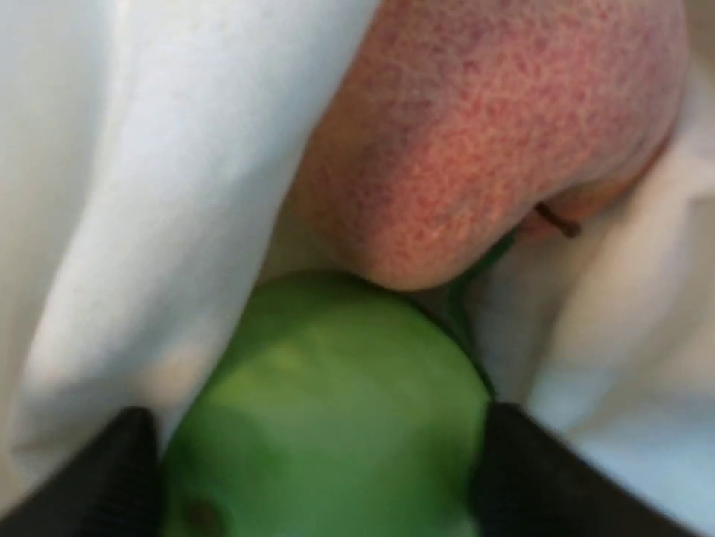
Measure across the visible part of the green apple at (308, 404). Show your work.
True size ≈ 5.0 cm
Opposite edges: (194, 404), (488, 404)
Size in the image = 488 - 194 = 294 px
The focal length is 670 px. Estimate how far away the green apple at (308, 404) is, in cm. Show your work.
Depth = focal length * true size / size in the image = 670 * 5.0 / 294 = 11.4 cm
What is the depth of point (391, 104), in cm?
10.1
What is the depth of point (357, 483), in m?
0.103
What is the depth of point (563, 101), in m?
0.095
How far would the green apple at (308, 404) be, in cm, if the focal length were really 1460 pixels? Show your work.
Depth = focal length * true size / size in the image = 1460 * 5.0 / 294 = 24.8 cm
